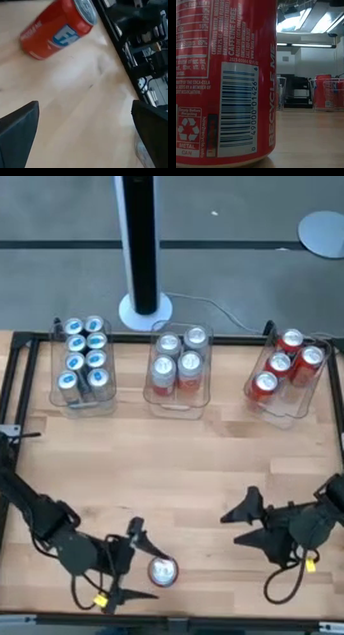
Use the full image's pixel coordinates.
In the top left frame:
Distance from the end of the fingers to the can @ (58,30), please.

13.8 centimeters

